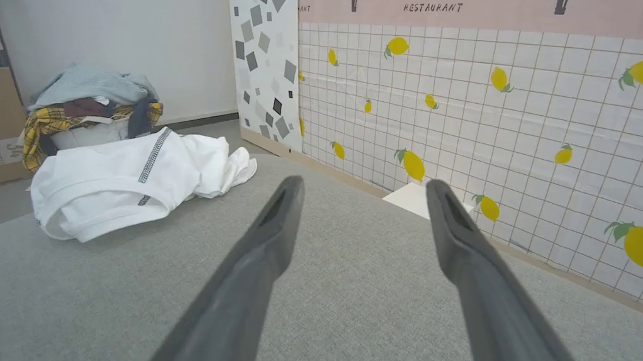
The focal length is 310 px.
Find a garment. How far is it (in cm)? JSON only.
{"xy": [108, 187], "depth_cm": 33.9}
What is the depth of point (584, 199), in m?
0.704
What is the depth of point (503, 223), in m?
0.852
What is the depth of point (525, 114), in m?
0.748
